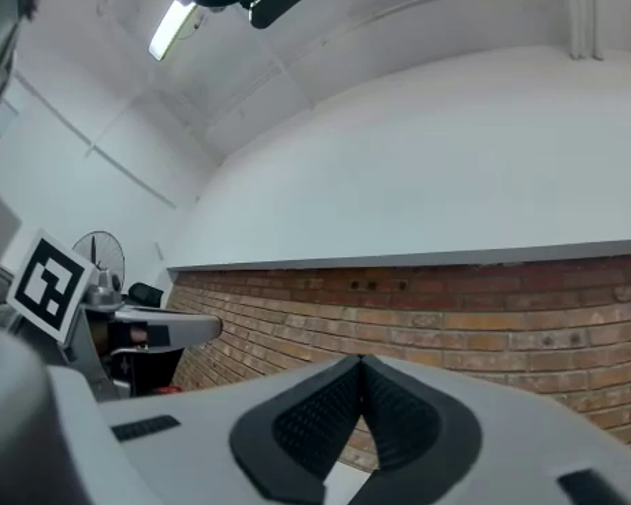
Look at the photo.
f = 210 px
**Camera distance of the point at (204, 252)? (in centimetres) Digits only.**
158.7

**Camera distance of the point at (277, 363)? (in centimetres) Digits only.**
83.9

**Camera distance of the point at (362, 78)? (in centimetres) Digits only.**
144.0

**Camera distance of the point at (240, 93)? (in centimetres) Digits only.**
196.9

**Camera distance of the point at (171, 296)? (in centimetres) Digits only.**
220.3

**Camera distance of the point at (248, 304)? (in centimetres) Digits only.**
115.5

